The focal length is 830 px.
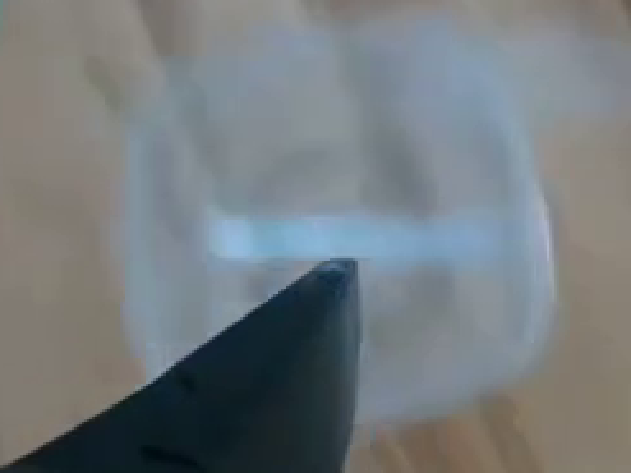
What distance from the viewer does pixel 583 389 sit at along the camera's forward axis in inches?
8.55

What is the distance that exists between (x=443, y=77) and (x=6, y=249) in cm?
12.8

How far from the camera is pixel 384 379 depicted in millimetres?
224

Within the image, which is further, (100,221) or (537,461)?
(100,221)

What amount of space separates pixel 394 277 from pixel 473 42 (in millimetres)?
72

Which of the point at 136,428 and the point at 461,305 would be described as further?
the point at 461,305

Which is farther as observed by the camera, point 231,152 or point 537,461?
point 231,152

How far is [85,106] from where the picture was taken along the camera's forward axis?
0.805 ft

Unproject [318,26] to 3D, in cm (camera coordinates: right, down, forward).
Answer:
(0.1, -6.1, 24.2)

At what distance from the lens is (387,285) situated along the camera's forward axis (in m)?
0.23

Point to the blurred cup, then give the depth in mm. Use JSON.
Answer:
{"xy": [338, 241], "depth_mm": 231}

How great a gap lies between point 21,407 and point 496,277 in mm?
128

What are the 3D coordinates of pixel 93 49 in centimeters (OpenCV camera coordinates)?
(-6.3, -5.4, 24.8)

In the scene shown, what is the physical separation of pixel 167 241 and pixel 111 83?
1.94 inches

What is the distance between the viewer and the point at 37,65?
0.817 feet

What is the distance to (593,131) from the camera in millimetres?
227

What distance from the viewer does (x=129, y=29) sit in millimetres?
248

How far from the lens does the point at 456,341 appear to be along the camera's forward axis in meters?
0.22
